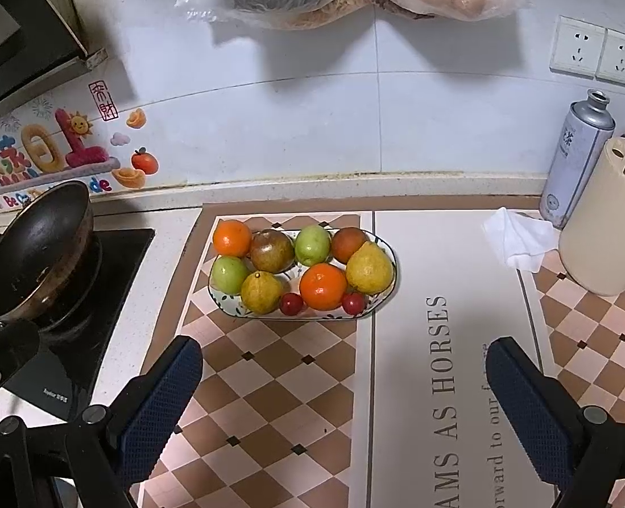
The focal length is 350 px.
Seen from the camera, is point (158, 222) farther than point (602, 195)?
Yes

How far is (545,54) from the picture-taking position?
36.4 cm

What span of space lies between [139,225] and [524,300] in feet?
2.37

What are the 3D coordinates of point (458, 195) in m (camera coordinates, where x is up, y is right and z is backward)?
(0.104, 0.261, -0.590)

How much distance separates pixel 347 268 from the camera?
46.3cm

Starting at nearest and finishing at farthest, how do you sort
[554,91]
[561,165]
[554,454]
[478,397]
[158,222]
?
[554,454] < [478,397] < [554,91] < [561,165] < [158,222]

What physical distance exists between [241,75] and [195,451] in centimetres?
52.2

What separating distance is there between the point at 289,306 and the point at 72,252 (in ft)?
1.15

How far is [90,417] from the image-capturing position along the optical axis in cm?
7.1

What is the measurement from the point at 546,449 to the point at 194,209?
2.282ft

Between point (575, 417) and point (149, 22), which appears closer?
point (575, 417)

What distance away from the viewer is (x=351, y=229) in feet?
1.64

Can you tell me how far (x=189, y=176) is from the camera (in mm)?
637

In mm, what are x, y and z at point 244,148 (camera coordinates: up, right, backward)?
(179, -118, -577)

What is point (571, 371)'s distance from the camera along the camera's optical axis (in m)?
0.35

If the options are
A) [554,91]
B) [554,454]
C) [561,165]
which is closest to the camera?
[554,454]

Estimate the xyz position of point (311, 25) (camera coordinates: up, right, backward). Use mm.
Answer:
(275, -7, -361)

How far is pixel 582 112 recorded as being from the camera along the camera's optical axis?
365mm

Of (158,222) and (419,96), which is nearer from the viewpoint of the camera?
(419,96)

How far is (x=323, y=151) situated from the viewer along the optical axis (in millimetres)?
568

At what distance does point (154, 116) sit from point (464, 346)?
60.4 centimetres

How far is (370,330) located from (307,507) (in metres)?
0.25

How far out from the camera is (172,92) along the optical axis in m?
0.49
